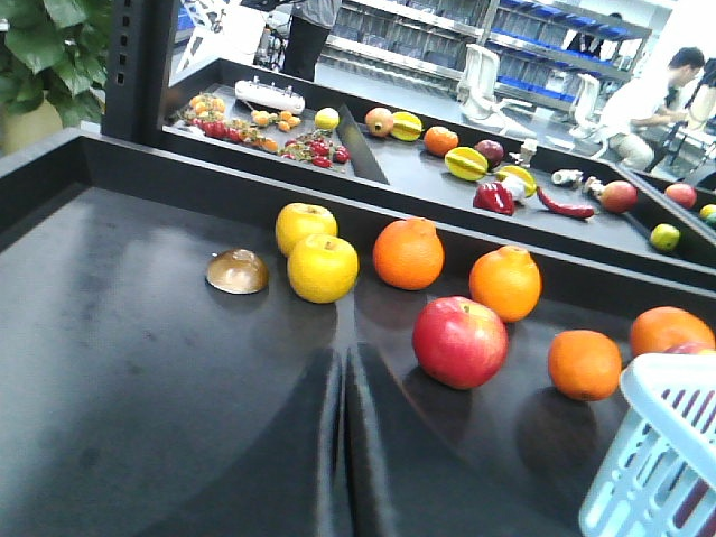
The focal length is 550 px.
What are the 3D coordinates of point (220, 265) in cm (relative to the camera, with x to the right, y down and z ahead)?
(-15.7, -0.3, 62.8)

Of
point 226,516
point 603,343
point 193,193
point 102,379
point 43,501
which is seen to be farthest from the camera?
point 193,193

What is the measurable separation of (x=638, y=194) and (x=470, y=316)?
3.775 feet

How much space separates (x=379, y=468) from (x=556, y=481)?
500mm

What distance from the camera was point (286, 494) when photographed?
0.067 meters

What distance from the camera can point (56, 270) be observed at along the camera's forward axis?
56.9 cm

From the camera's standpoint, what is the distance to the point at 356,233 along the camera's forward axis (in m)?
0.810

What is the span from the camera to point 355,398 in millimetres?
100

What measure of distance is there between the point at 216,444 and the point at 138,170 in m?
0.456

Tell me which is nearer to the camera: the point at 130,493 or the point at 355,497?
the point at 355,497

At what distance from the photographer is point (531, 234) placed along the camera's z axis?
94.5 centimetres

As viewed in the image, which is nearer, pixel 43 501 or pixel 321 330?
pixel 43 501

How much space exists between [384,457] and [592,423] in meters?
0.603

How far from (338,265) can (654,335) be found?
394 mm

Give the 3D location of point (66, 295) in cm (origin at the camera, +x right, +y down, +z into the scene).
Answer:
(-28.4, 2.6, 54.1)

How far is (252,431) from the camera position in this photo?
1.515 feet

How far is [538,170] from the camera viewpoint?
5.568 ft

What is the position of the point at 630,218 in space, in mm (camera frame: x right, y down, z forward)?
(702, -131, 1470)

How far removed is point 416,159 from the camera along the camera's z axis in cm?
144.2

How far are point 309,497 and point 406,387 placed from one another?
51.9 cm

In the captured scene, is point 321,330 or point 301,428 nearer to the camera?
point 301,428

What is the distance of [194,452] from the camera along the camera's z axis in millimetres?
423

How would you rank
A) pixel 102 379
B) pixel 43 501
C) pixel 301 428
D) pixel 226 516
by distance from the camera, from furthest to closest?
pixel 102 379 → pixel 43 501 → pixel 301 428 → pixel 226 516
